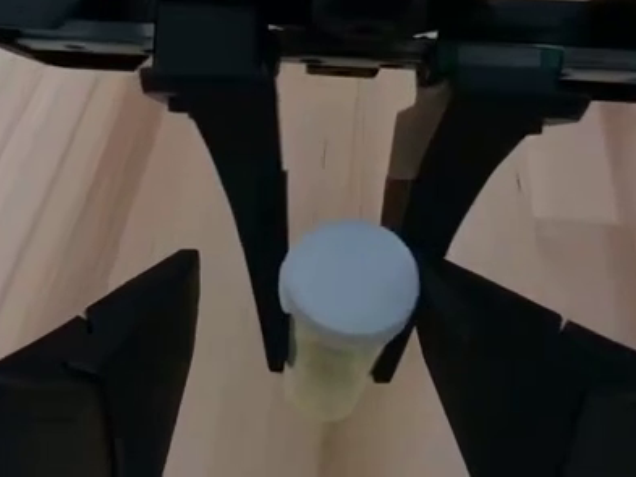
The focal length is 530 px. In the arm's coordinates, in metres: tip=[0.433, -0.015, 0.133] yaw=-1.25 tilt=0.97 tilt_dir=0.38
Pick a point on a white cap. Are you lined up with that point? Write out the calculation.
White cap: pixel (348, 277)
Spot straight below the gripper: (315, 283)
Offset right in the picture ≈ 0.006 m
Offset up in the picture ≈ -0.003 m
Picture right, in the arm's axes = (cos(yaw), sin(yaw)) = (cos(-1.25), sin(-1.25)) = (0.315, -0.949)
Picture up, in the arm's axes = (-sin(yaw), cos(yaw)) = (0.949, 0.315)
Move = offset right * picture right + offset up * picture up = 0.006 * (0.315, -0.949) + (-0.003) * (0.949, 0.315) = (-0.001, -0.007) m
Goal = tip + move = (0.433, -0.015) + (-0.001, -0.007) = (0.432, -0.022) m
Length of the move = sqrt((-0.001)^2 + (-0.007)^2) = 0.007 m
Lined up (within 0.02 m)? 0.007 < 0.02, so yes
